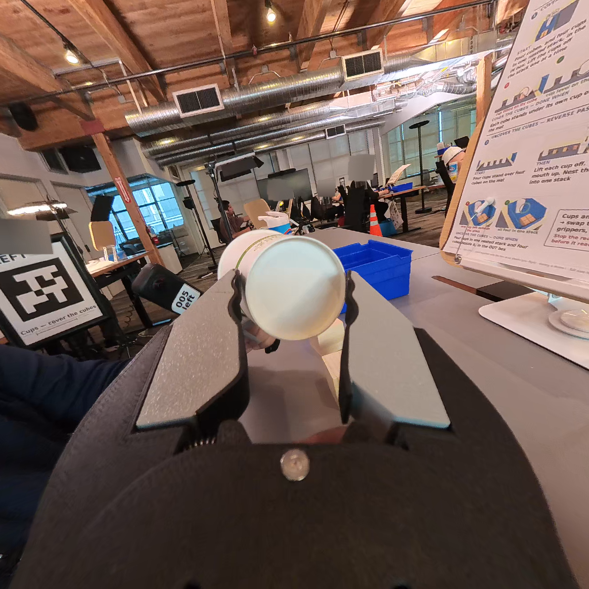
Input: the point at (167,5) further from lens than the point at (109,146)
Reply YES or NO.
Output: NO.
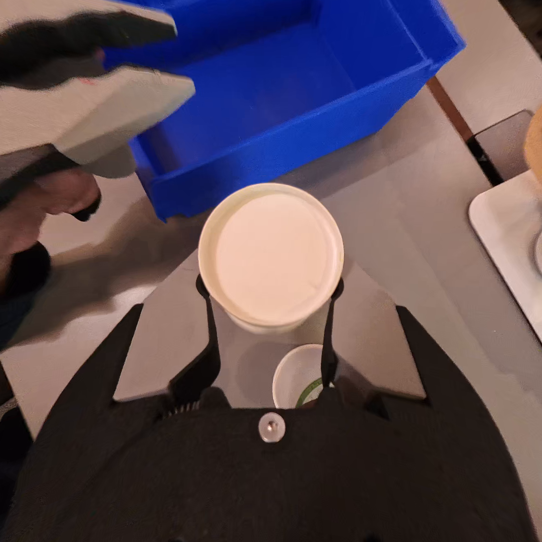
Input: the point at (261,246) further from lens than the point at (224,97)
Reply YES or NO.
Output: NO.
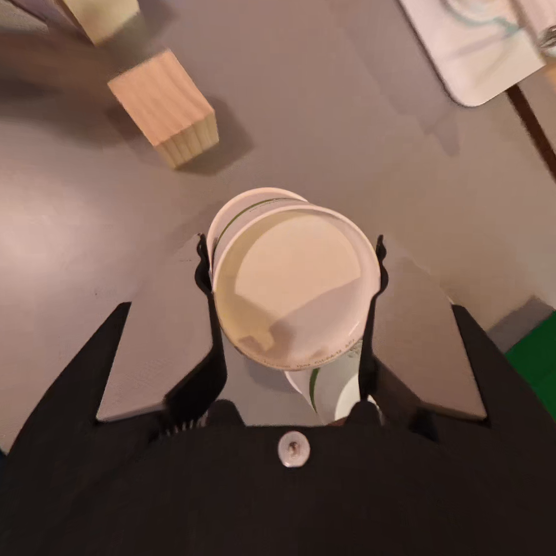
Input: the point at (66,162) further from lens than the point at (203,338)
Reply YES or NO.
Output: YES.
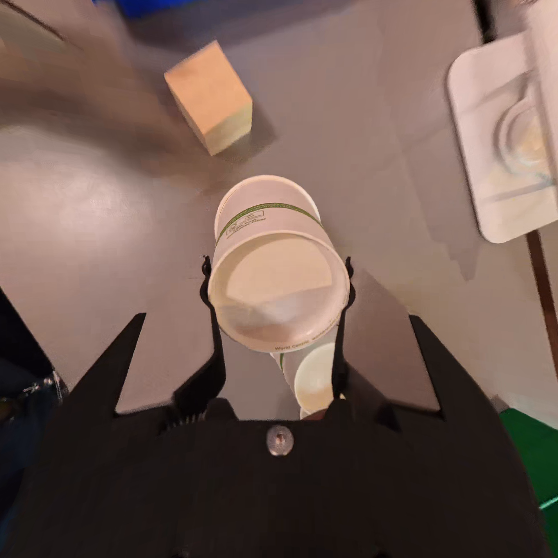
Input: the point at (22,482) further from lens than the point at (52,85)
Reply YES or NO.
Output: YES.
